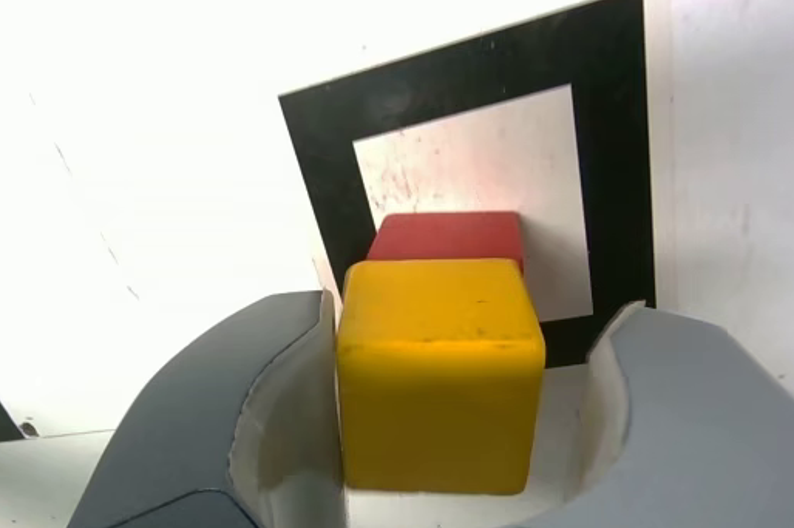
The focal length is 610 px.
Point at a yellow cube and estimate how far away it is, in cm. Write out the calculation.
Location: (441, 345)
Opposite edges: (339, 376), (541, 376)
Span in pixels = 541 − 339 = 202 px
Physical span ≈ 3.7 cm
Depth = focal length × physical span / span in pixels = 610 × 3.7 / 202 = 11.2 cm
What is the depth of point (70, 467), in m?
0.28
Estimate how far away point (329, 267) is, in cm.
20.3
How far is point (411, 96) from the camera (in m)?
0.17
